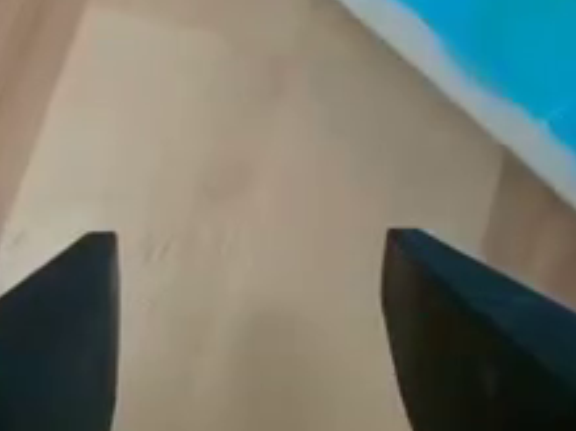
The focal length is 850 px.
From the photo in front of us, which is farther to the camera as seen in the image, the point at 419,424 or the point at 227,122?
the point at 227,122

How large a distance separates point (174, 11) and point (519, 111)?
0.075m

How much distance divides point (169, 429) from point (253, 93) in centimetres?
6.6

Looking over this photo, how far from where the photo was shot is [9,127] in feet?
0.554

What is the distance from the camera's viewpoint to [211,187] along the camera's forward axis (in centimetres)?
16.6

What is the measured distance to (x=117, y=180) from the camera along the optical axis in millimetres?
167

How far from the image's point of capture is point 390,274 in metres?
0.108

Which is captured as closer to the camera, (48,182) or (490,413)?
(490,413)

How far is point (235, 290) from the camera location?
6.41 inches

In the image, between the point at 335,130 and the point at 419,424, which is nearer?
the point at 419,424

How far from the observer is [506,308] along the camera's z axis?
3.34 inches

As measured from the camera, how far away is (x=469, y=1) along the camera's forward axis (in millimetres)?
135

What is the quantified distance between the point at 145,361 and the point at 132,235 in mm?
24

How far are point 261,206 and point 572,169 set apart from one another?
0.057 meters

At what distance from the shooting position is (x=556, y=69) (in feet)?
0.436

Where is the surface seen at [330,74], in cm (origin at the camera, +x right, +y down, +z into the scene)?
(0.8, -2.8, 17.0)

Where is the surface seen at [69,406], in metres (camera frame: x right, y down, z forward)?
(-0.019, 0.017, 0.076)

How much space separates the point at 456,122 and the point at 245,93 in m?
0.041

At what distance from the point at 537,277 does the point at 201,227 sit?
0.062m

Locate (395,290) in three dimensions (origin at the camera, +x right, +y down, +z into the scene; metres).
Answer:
(0.012, 0.009, 0.105)

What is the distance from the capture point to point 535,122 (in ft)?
0.435
